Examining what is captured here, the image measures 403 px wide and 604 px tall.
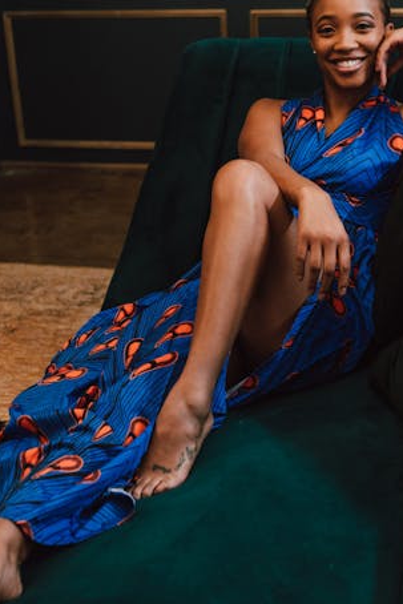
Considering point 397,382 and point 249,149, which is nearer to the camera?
point 397,382

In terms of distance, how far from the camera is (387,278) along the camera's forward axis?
1.46 metres

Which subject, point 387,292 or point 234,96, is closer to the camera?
point 387,292

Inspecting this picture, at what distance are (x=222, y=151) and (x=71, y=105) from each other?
8.22ft

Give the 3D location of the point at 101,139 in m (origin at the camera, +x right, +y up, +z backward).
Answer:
(-0.49, 0.80, -4.30)

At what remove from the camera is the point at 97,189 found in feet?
13.6

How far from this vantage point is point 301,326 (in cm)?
155

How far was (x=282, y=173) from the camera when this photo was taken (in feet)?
5.37

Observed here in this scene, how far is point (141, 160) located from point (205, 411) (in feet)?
9.91

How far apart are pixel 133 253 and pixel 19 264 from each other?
146 centimetres

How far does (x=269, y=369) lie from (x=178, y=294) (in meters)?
0.26

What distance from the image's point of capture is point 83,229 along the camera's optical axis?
366cm

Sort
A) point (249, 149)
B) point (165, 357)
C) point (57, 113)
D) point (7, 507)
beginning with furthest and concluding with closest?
point (57, 113)
point (249, 149)
point (165, 357)
point (7, 507)

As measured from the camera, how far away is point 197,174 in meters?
1.94

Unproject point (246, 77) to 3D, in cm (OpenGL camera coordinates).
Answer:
(10, 50, -194)

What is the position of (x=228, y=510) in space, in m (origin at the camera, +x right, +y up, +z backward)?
(0.04, -0.29, -1.25)

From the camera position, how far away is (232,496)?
4.17 feet

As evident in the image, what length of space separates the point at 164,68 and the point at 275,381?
285 centimetres

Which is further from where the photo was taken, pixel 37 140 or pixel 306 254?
pixel 37 140

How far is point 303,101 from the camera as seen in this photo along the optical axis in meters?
1.83

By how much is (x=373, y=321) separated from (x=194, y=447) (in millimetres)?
432

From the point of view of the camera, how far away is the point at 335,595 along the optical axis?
109cm

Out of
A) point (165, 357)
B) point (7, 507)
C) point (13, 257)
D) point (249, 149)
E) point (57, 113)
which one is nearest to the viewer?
point (7, 507)
